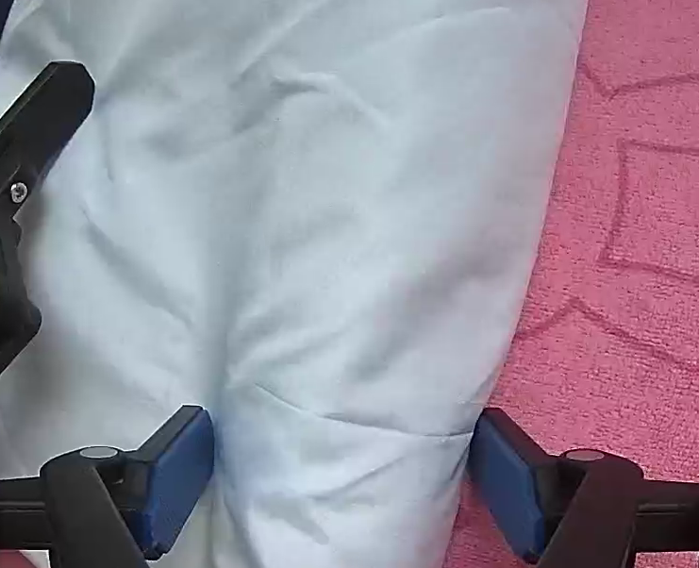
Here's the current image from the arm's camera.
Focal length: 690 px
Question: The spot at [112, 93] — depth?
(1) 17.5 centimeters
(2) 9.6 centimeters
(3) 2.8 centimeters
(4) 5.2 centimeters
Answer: 1

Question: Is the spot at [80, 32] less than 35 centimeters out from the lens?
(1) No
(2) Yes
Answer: 2

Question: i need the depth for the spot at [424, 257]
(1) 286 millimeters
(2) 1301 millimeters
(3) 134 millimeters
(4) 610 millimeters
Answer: 3

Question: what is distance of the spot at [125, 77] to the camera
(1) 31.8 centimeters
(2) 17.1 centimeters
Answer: 2

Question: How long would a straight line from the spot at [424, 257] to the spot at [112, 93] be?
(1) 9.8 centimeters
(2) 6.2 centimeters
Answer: 1

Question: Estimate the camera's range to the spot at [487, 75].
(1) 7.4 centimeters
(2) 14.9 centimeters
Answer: 2

